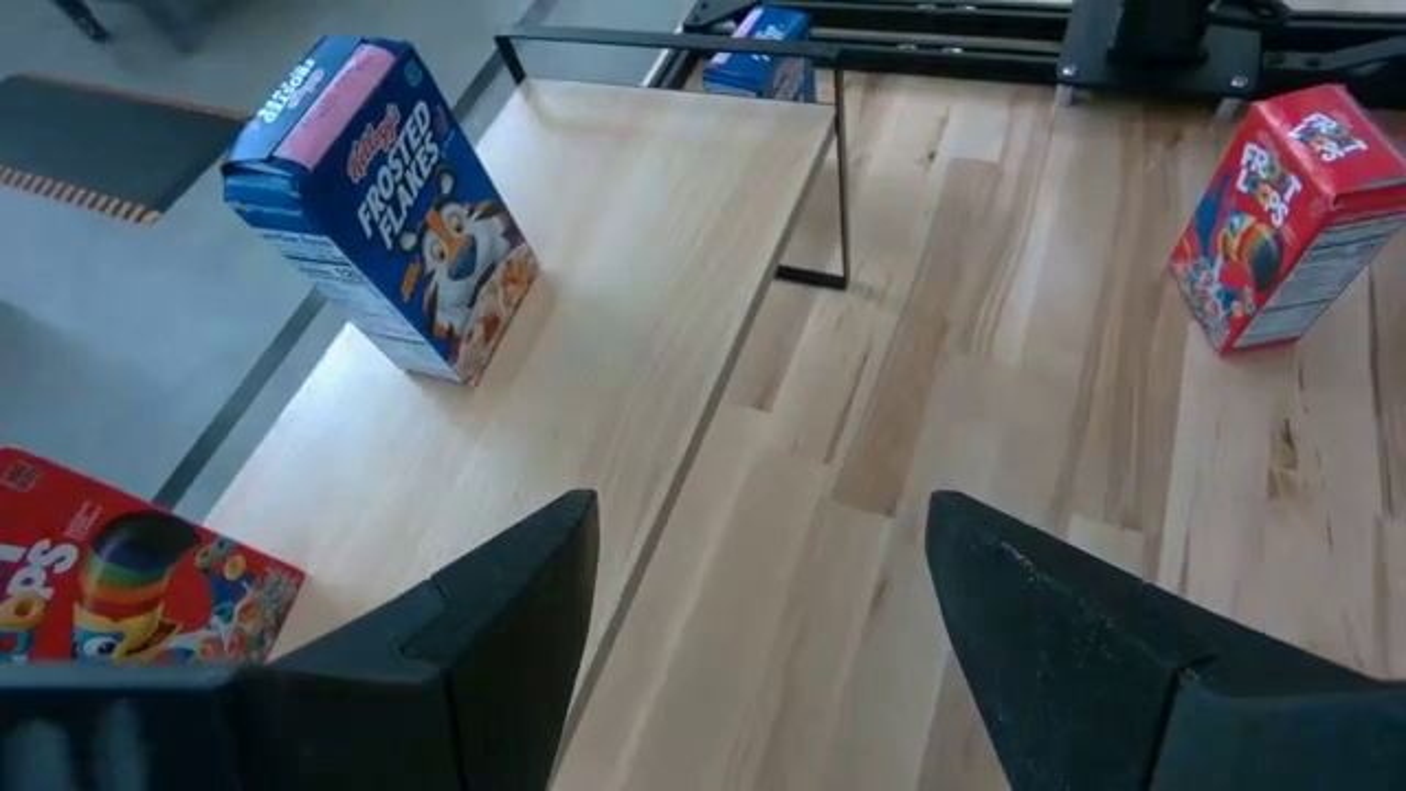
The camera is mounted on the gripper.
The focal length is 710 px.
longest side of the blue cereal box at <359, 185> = 0.124 m
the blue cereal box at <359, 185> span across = 0.080 m
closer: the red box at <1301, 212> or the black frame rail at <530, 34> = the red box
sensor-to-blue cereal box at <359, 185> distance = 0.237 m
